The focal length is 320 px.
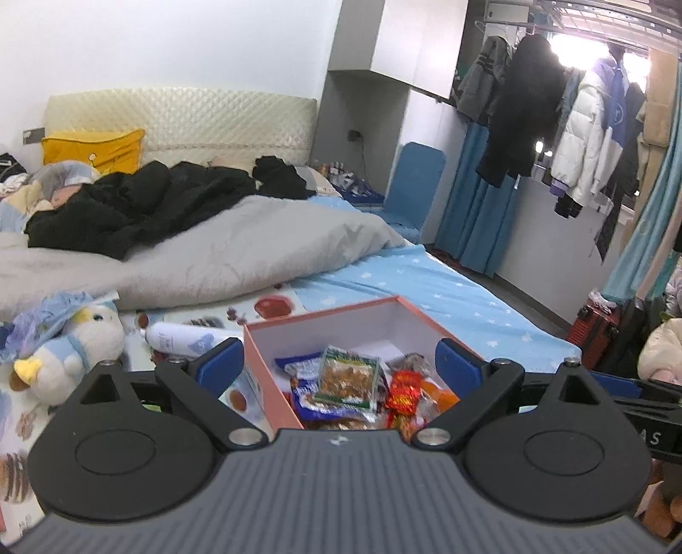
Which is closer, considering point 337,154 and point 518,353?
point 518,353

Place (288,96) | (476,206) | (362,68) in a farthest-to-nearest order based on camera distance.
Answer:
(476,206)
(288,96)
(362,68)

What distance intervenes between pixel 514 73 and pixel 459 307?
1201 millimetres

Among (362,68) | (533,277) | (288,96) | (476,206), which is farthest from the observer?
(476,206)

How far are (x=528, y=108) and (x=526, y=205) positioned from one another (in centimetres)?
114.4

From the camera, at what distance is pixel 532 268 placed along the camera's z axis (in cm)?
219.8

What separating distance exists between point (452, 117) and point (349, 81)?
0.833 meters

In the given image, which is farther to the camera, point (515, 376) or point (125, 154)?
point (125, 154)

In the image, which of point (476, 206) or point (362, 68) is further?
point (476, 206)

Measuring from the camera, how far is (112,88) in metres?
1.309

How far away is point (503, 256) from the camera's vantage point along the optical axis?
241.1 centimetres

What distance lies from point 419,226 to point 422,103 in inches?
34.24

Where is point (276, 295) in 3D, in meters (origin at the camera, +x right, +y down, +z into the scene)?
(-0.161, 0.072, 0.788)

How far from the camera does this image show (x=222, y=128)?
1.768 meters

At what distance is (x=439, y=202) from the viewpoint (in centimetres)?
258.1

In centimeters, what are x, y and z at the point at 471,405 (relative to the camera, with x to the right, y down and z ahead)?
(3.3, 3.5, 7.1)

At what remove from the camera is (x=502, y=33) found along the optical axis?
1614 millimetres

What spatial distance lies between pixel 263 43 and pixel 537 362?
7.352 ft

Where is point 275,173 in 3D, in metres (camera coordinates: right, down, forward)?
(-0.337, -0.487, 1.586)

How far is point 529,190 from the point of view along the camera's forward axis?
211.8cm

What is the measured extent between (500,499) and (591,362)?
2.002 metres

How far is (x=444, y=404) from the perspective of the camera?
0.486 metres

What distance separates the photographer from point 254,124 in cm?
186.5
